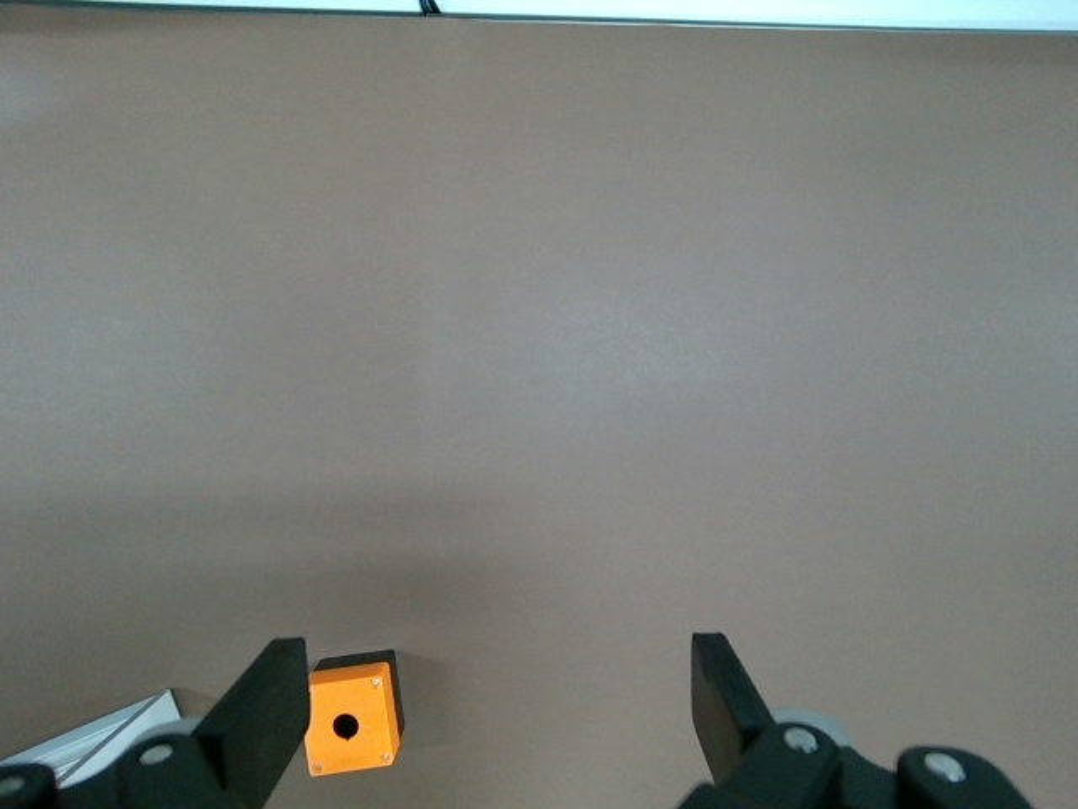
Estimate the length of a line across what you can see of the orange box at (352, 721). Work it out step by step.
True size ~ 9.8 cm
Opposite edges: (344, 655), (359, 769)
Size in pixels = sqrt((359 - 344)**2 + (769 - 655)**2) = 115 px
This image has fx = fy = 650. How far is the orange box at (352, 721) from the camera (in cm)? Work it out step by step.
Depth = focal length * true size / size in pixels = 650 * 9.8 / 115 = 55.4 cm
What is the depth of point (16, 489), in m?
0.60
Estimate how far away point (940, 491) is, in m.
0.63
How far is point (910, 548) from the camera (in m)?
0.63
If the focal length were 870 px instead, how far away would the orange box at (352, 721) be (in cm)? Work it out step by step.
Depth = focal length * true size / size in pixels = 870 * 9.8 / 115 = 74.1 cm
